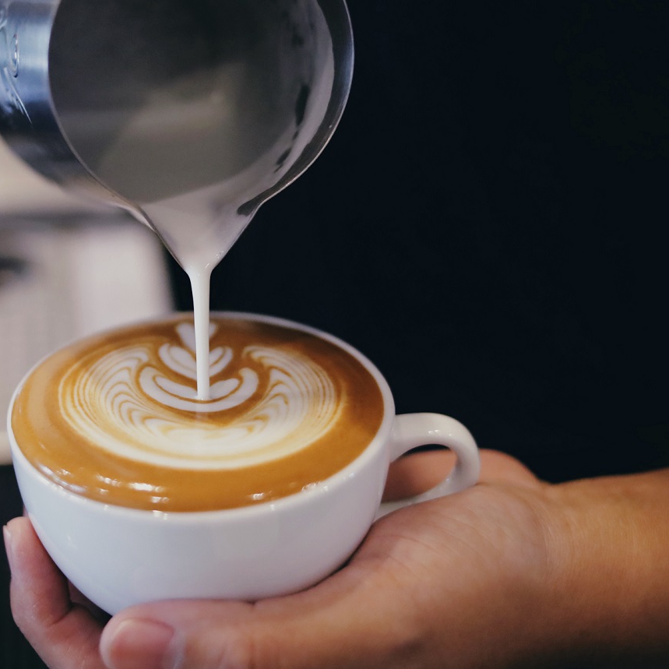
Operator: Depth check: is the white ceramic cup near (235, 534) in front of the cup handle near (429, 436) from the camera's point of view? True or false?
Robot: True
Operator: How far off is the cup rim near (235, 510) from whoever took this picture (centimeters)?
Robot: 27.5 centimeters
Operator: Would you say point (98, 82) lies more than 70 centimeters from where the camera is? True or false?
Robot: False
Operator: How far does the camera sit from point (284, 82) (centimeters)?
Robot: 33.3 centimeters
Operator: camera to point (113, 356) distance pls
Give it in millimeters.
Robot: 355 millimeters
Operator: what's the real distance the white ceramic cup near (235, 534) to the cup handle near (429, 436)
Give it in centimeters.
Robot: 7.5 centimeters
